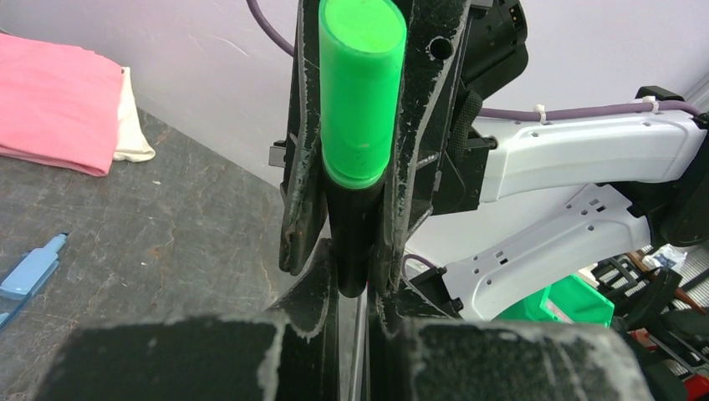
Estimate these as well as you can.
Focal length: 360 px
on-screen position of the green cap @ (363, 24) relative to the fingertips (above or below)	above
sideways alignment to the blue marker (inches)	left by 11.0
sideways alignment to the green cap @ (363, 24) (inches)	right by 0.1
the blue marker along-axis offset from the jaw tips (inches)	3.1
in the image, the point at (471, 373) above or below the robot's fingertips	below
